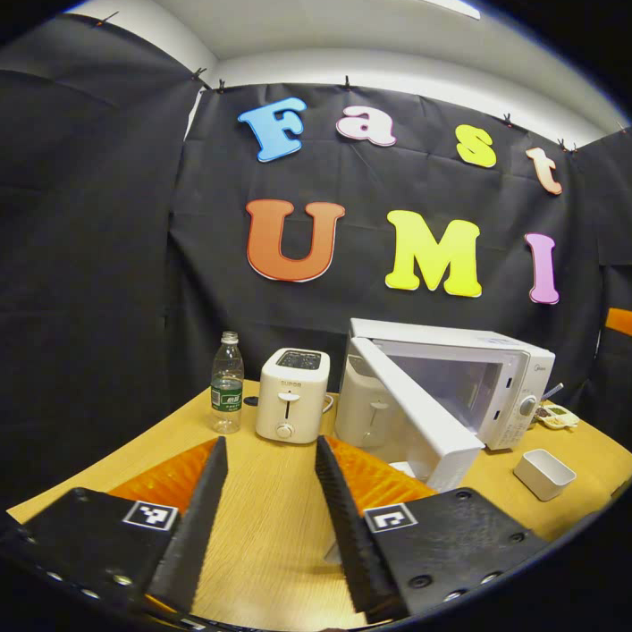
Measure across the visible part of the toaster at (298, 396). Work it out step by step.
Physical size ≈ 11.2 cm
Opposite edges: (261, 391), (326, 401)
Apparent size = √((326 − 261)² + (401 − 391)²) = 66 px
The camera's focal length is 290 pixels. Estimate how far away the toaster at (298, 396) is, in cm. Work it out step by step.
Distance from the camera = focal length × physical size ÷ apparent size = 290 × 11.2 ÷ 66 = 49.2 cm
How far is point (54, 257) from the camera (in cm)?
51.3
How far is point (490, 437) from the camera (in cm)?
40.1
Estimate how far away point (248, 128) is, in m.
0.811
